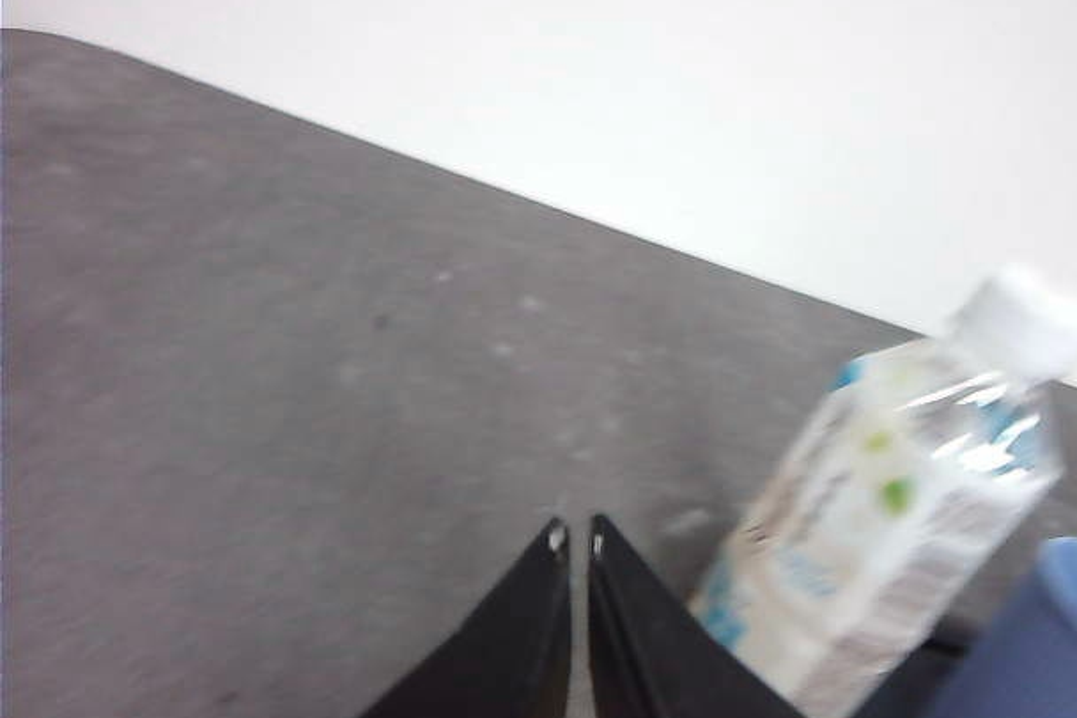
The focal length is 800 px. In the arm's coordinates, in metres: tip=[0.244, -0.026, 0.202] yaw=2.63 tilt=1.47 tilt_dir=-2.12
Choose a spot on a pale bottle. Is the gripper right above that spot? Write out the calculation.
Pale bottle: at (895, 497)
Spot straight below the gripper: below the picture
Offset right in the picture ≈ 0.101 m
Offset up in the picture ≈ 0.087 m
Picture right, in the arm's axes = (cos(yaw), sin(yaw)) = (cos(2.63), sin(2.63)) = (-0.872, 0.490)
Picture up, in the arm's axes = (-sin(yaw), cos(yaw)) = (-0.490, -0.872)
Move = offset right × picture right + offset up × picture up = 0.101 × (-0.872, 0.490) + 0.087 × (-0.490, -0.872) = (-0.131, -0.026) m
Target = tip + move = (0.244, -0.026) + (-0.131, -0.026) = (0.113, -0.052) m
Distance to move = √((-0.131)² + (-0.026)²) = 0.134 m
Lined up (within 0.02 m)? 0.134 ≥ 0.02, so no
